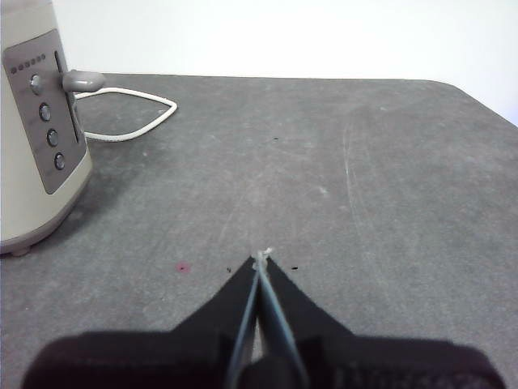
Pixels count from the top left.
distance camera to the dark grey button located at (44, 109): 0.273 m
the dark grey button located at (44, 109) L-R distance from jaws: left 0.164 m
Wrist camera up/down from the tool axis toward the dark grey button located at (44, 109): up
